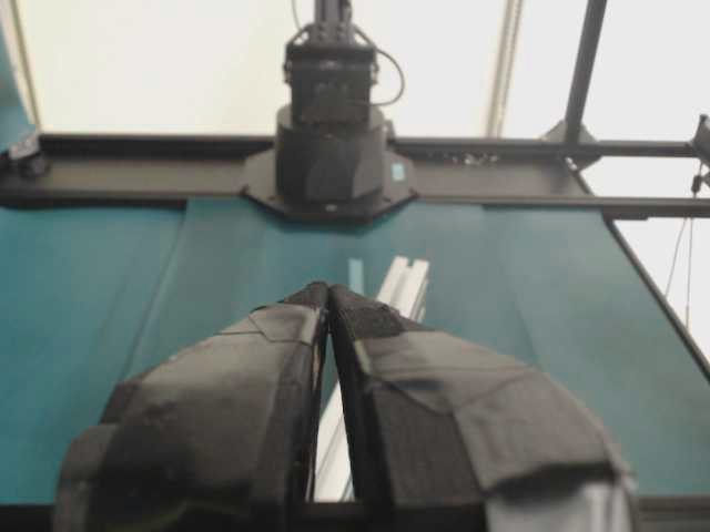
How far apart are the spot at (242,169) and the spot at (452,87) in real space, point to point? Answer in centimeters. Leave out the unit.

85.0

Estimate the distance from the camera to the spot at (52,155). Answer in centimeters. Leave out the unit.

95.0

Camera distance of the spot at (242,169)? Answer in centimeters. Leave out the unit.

91.6

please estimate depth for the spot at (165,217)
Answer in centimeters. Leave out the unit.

81.5

